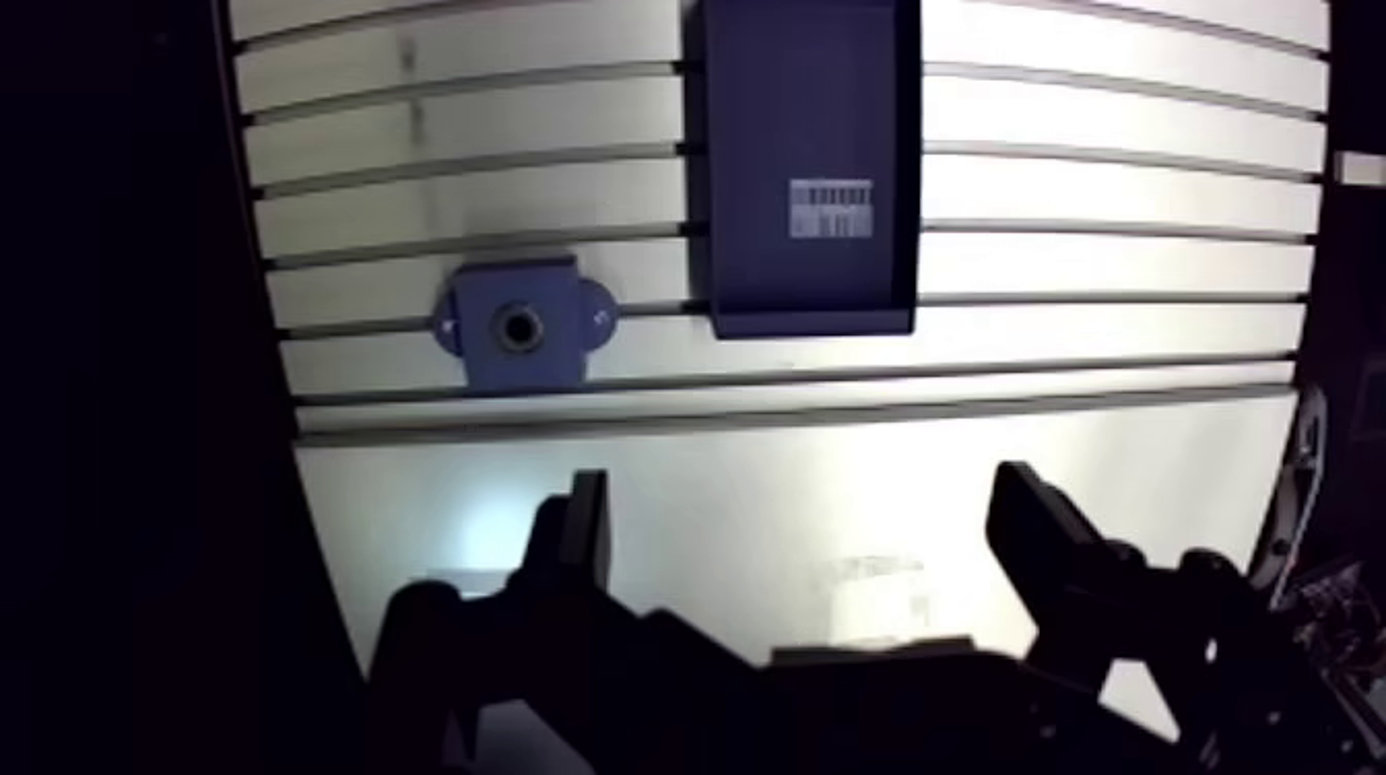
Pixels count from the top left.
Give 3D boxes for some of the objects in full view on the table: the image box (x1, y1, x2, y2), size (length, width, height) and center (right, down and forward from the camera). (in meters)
1. blue block with hole: [431, 258, 619, 394]; [0.115, 0.081, 0.021]; [-0.105, -0.039, 0.481] m

